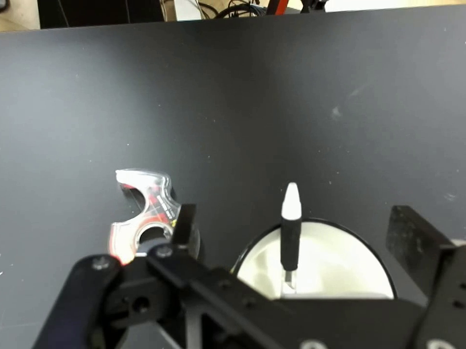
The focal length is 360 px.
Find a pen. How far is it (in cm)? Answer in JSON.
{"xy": [290, 243], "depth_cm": 19.5}
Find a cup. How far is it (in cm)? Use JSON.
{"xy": [342, 261], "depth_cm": 20.2}
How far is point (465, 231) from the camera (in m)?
0.32
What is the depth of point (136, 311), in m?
0.11
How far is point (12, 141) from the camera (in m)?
0.28
